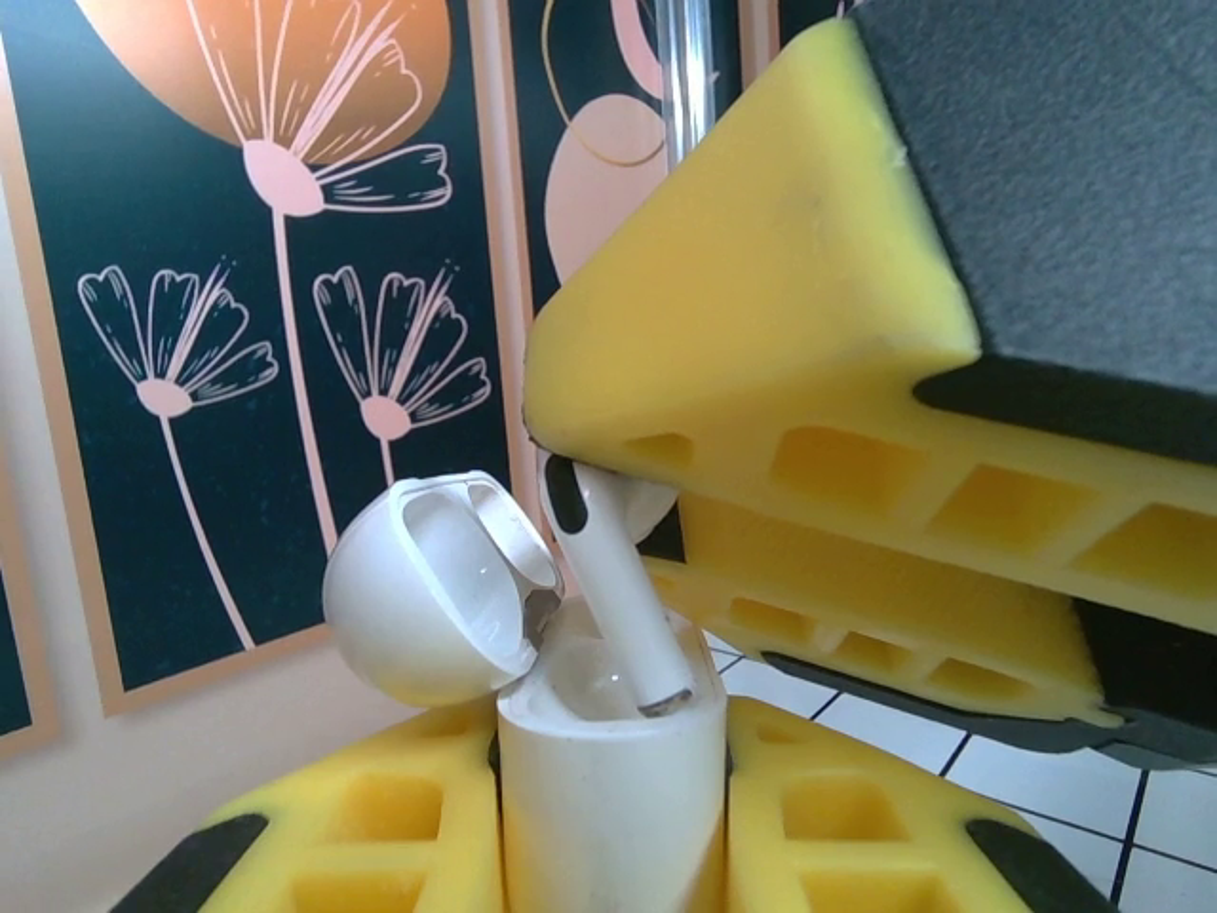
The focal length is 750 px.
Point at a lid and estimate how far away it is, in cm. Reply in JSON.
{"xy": [434, 596], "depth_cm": 7.4}
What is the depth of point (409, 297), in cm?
56.0
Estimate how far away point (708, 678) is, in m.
0.07
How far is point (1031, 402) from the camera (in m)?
0.04
